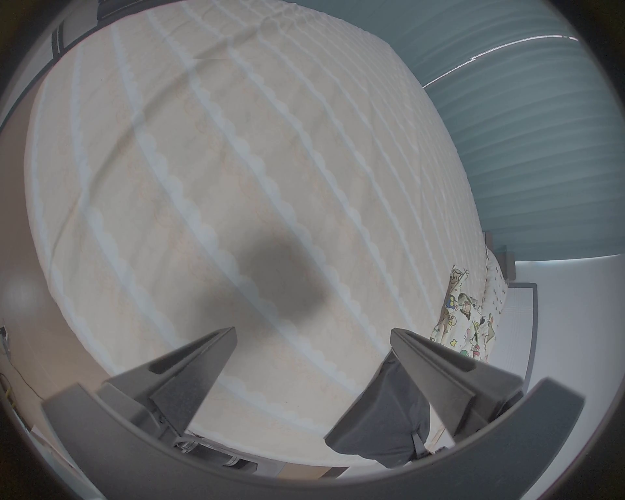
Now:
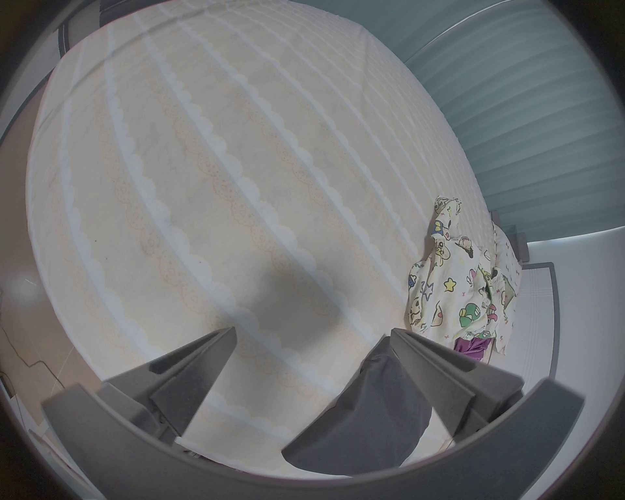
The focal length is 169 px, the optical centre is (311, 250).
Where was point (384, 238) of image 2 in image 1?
[422, 323]
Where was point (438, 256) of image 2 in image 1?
[449, 325]
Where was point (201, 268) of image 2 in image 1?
[352, 384]
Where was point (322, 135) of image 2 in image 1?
[403, 266]
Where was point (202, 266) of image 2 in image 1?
[352, 383]
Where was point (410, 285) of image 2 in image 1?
hidden
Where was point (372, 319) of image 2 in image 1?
hidden
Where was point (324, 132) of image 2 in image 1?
[404, 262]
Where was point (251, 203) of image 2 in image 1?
[373, 341]
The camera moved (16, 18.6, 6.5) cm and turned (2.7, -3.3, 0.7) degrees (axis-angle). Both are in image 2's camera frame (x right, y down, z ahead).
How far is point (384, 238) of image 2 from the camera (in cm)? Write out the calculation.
Same point in image 1: (422, 323)
Lens distortion: too large to triangulate
Depth ≈ 21.8 cm
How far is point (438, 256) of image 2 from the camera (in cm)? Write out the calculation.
Same point in image 1: (449, 325)
Lens distortion: too large to triangulate
Depth ≈ 22.7 cm
